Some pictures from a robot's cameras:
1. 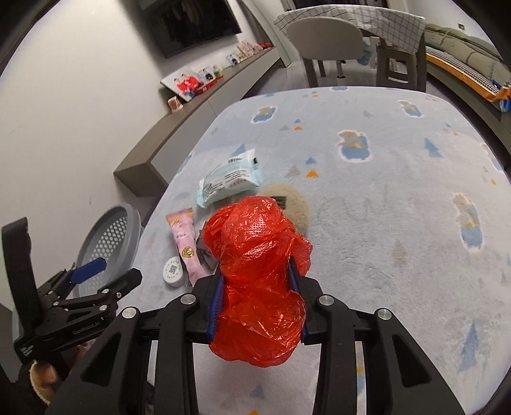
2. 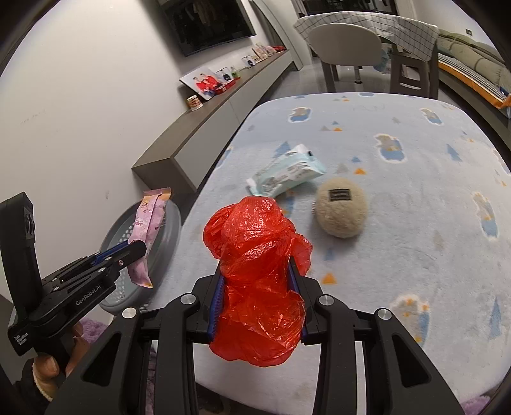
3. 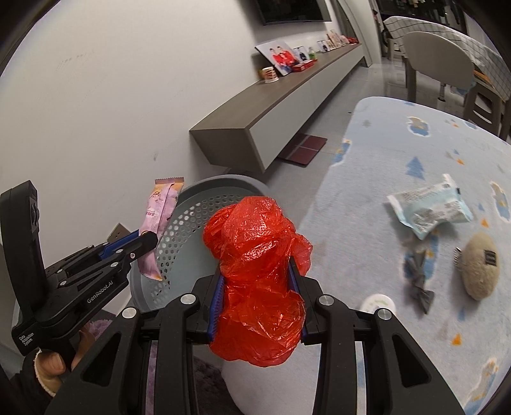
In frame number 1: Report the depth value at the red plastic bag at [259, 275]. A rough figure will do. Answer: 98 mm
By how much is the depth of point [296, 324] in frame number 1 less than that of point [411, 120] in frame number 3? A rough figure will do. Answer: 220 mm
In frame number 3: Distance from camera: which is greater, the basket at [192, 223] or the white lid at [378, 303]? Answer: The basket
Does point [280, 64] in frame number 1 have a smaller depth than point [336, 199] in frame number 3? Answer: No
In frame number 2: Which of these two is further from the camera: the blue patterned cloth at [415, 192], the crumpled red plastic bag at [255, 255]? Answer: The blue patterned cloth
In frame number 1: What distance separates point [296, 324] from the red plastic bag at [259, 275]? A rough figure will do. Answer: 35 mm
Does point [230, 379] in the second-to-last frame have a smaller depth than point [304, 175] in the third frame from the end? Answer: Yes
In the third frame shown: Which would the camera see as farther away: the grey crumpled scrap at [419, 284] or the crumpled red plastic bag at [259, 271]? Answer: The grey crumpled scrap
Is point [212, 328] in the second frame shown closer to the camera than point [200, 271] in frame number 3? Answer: Yes
